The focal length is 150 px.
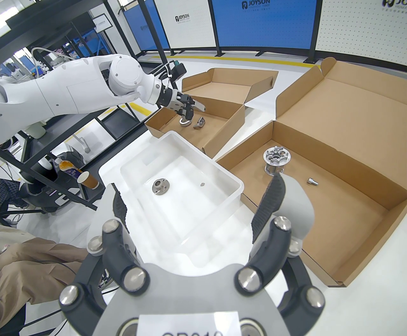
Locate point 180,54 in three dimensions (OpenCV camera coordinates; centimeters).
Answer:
(-41.9, -229.2, 301.8)

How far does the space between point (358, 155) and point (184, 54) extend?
353.6 cm

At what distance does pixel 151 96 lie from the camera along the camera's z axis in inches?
16.83

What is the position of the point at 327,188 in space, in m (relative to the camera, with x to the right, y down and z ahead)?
(0.285, 0.048, 0.331)

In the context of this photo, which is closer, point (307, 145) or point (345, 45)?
point (307, 145)

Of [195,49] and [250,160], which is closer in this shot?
[250,160]

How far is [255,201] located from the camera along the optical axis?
35.9 centimetres

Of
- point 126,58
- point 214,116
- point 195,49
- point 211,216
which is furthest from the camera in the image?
point 195,49

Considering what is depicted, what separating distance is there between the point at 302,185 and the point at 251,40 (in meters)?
2.305

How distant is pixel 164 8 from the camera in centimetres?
245.7

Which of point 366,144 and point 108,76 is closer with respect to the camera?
point 366,144

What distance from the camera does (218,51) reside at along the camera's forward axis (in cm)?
231.1

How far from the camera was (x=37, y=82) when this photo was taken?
29.0 centimetres

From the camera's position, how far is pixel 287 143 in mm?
419

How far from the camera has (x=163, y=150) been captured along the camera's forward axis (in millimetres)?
486

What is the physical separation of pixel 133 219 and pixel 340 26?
216.9 cm

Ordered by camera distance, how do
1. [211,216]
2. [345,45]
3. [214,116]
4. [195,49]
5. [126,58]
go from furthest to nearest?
[195,49]
[345,45]
[214,116]
[126,58]
[211,216]

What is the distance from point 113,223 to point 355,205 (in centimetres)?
42.5

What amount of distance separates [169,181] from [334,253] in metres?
0.417

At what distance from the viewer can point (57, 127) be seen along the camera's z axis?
29.11 inches

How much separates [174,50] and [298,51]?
251.2 centimetres

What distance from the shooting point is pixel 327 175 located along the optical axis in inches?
13.71

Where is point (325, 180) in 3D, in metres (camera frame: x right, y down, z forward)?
(0.293, 0.030, 0.343)
